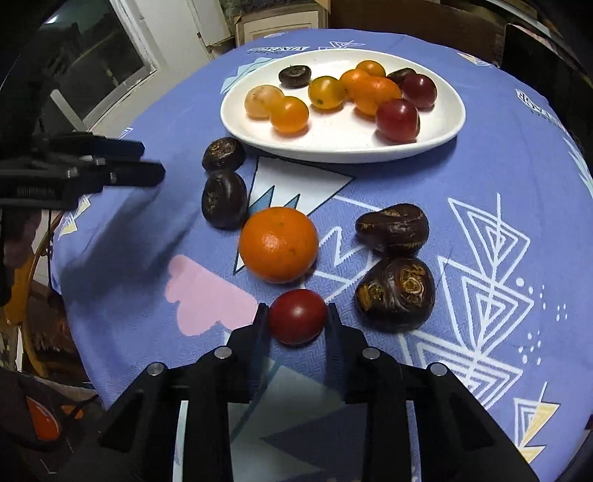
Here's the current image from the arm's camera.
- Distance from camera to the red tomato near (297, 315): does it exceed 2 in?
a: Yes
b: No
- a: Yes
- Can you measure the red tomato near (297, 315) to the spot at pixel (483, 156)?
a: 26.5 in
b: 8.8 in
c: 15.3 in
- b: 8.8 in
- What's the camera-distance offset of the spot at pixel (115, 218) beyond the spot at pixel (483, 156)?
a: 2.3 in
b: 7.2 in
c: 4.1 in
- a: 2.3 in
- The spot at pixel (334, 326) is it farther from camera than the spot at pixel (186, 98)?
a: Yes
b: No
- b: No
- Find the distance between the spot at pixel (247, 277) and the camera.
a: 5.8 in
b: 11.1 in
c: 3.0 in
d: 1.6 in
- a: 5.8 in
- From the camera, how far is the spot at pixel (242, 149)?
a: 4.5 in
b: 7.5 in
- b: 7.5 in
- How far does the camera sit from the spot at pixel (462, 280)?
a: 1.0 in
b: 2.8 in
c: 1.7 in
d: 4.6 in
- d: 4.6 in
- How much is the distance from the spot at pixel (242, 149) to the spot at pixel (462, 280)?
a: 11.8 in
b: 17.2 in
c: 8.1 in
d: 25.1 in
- c: 8.1 in
